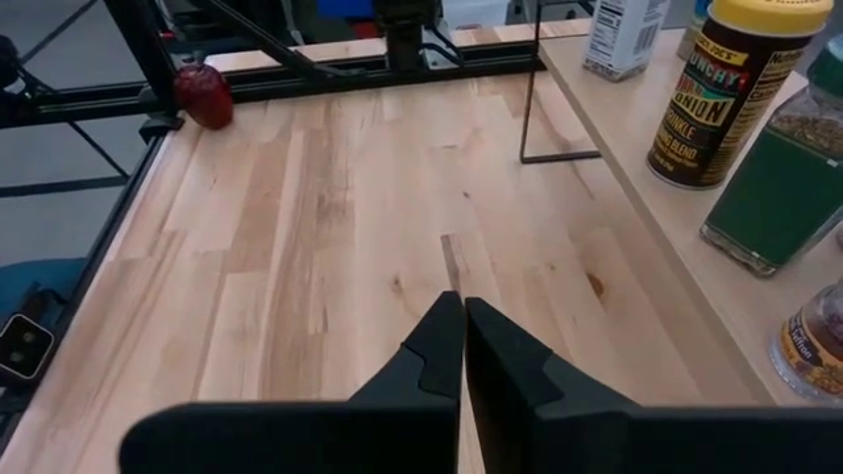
Q: Looking at the image, does the dark-lidded jar at (x=777, y=211) sit to the right of the end effector?
A: No
B: Yes
A: B
Q: How far ahead along the tool axis is the dark-lidded jar at (x=777, y=211) from the TCP?
A: 96 millimetres
B: 45 millimetres
A: A
